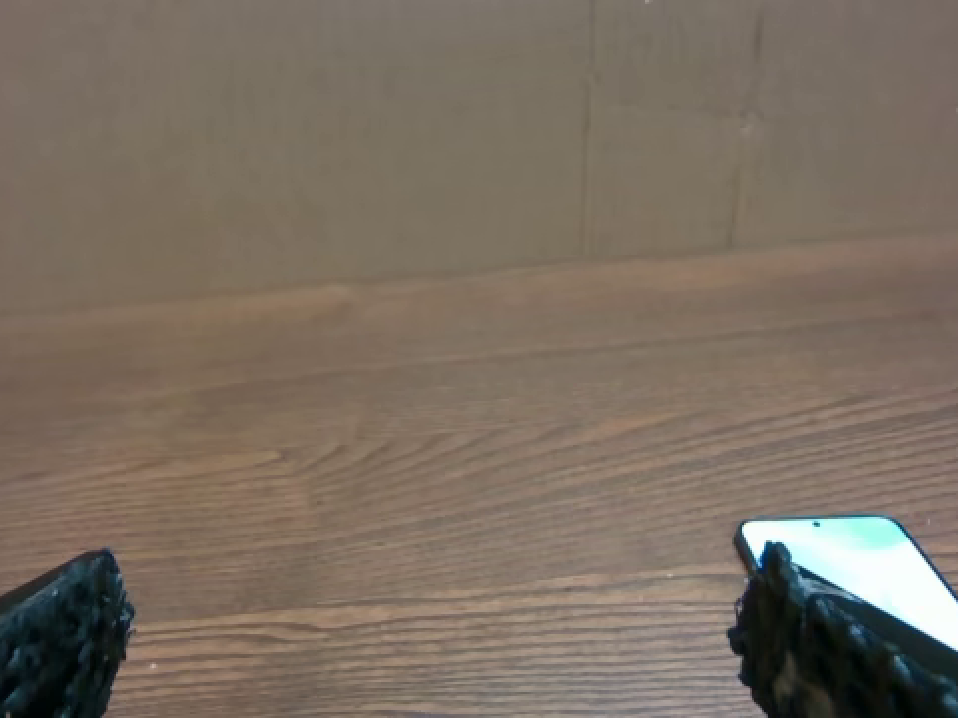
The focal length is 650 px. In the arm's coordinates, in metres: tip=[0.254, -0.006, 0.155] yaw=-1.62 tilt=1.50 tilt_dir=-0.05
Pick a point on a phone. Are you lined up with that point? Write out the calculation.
Phone: at (859, 551)
Where the gripper would land if it went straight down: below the image
Gap right in the image ≈ 0.178 m
Gap up in the image ≈ 0.141 m
Image right, in the arm's axes = (cos(yaw), sin(yaw)) = (cos(-1.62), sin(-1.62)) = (-0.049, -0.999)
Image up, in the arm's axes = (-sin(yaw), cos(yaw)) = (0.999, -0.049)
Move = gap right * image right + gap up * image up = 0.178 * (-0.049, -0.999) + 0.141 * (0.999, -0.049) = (0.132, -0.185) m
Goal = tip + move = (0.254, -0.006) + (0.132, -0.185) = (0.386, -0.191) m
Length of the move = sqrt(0.132^2 + (-0.185)^2) = 0.227 m
Lined up (within 0.02 m)? 0.227 >= 0.02, so no
